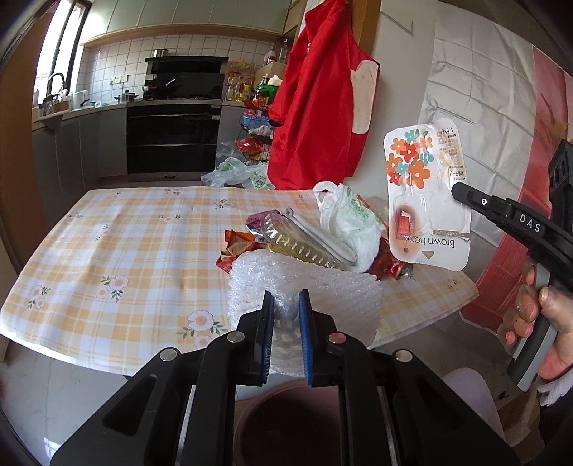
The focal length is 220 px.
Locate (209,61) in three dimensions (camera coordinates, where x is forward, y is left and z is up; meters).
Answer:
(1.633, 0.784, 1.835)

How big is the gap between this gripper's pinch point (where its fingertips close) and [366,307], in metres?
0.062

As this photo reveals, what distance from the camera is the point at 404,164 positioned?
0.726ft

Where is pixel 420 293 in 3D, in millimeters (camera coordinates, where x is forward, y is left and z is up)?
(435, -319, -128)

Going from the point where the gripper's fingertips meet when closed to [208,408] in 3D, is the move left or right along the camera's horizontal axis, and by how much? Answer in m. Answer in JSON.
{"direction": "left", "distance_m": 0.020}

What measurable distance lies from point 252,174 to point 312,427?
50.31 inches

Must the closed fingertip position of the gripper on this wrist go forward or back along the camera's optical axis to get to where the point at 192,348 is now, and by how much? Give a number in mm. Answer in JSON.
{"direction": "forward", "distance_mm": 119}

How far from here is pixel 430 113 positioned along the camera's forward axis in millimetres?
683

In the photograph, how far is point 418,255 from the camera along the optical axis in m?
0.229

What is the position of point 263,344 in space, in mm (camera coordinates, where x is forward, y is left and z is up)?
(75, 8, -39)

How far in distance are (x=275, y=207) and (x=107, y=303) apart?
0.504 meters

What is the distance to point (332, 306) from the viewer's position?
13.8 centimetres

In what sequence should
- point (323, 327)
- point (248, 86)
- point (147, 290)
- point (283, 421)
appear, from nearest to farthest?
1. point (323, 327)
2. point (147, 290)
3. point (283, 421)
4. point (248, 86)

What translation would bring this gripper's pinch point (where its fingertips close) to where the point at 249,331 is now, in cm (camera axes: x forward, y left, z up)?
(-4.7, 1.4, -0.3)

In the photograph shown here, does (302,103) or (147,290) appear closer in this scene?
(147,290)

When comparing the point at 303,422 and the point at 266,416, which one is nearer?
the point at 266,416

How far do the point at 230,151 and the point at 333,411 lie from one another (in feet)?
5.257

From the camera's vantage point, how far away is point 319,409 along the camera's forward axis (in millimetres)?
376

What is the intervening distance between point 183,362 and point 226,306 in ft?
0.888

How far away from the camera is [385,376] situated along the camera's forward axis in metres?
0.061

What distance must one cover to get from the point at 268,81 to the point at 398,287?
138.5 centimetres

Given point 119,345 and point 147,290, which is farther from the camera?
point 147,290

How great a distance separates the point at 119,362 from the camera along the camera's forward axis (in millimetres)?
193

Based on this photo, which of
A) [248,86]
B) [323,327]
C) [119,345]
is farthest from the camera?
[248,86]

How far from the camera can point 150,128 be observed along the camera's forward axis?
4.987 feet

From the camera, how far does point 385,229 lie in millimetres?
407

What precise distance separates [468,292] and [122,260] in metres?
0.860
